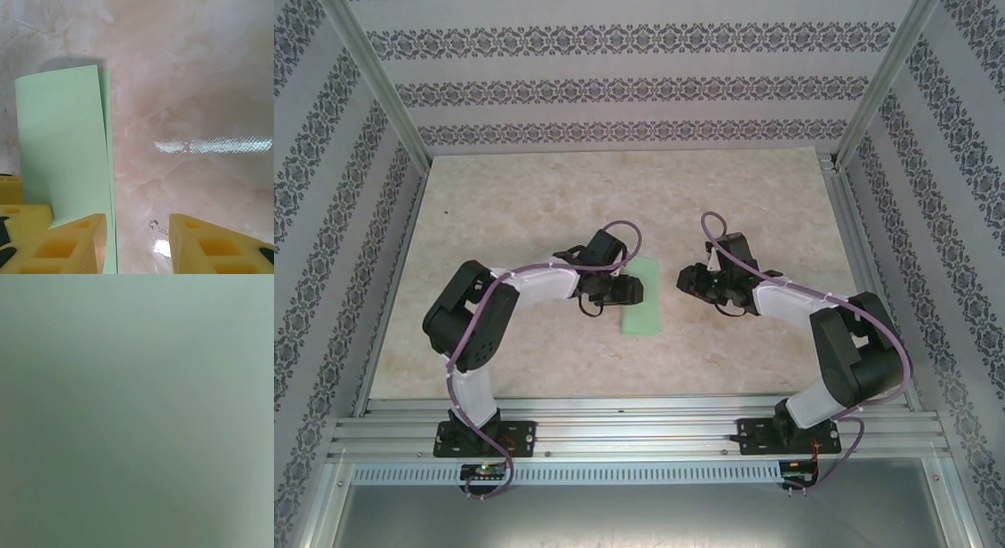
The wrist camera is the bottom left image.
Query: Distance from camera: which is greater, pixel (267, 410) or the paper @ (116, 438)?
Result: pixel (267, 410)
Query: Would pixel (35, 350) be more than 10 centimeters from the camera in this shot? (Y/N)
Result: N
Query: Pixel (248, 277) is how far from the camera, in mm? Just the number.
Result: 103
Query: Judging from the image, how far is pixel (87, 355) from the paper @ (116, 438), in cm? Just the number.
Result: 1.4
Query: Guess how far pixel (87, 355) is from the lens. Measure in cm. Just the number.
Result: 8.5
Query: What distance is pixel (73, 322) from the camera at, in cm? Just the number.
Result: 8.4
